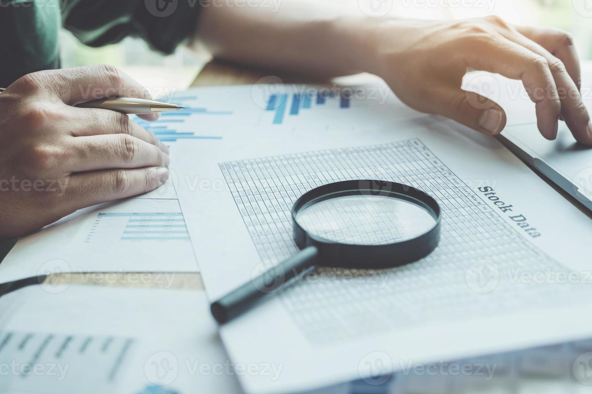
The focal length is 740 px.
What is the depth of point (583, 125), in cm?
52.9
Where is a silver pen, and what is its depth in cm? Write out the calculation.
Location: (130, 105)
Edge pixels: (77, 104), (183, 107)
Span in pixels = sqrt((183 - 77)^2 + (107 - 104)^2) = 106 px
Physical span ≈ 7.4 cm
Depth = focal length * physical span / span in pixels = 740 * 7.4 / 106 = 51.7 cm
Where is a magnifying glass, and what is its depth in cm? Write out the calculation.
Location: (347, 235)
Edge pixels: (211, 306), (434, 200)
Span in pixels = sqrt((434 - 211)^2 + (306 - 200)^2) = 247 px
Physical span ≈ 13.9 cm
Depth = focal length * physical span / span in pixels = 740 * 13.9 / 247 = 41.6 cm
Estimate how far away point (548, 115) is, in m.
0.532
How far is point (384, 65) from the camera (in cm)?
64.9
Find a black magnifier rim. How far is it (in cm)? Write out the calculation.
Location: (363, 250)
Edge pixels: (293, 225), (439, 229)
Span in pixels = sqrt((439 - 293)^2 + (229 - 225)^2) = 146 px
Physical span ≈ 8.0 cm
Depth = focal length * physical span / span in pixels = 740 * 8.0 / 146 = 40.5 cm
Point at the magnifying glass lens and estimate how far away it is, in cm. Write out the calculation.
Location: (365, 219)
Edge pixels: (296, 218), (435, 220)
Span in pixels = sqrt((435 - 296)^2 + (220 - 218)^2) = 139 px
Physical span ≈ 8.1 cm
Depth = focal length * physical span / span in pixels = 740 * 8.1 / 139 = 43.1 cm
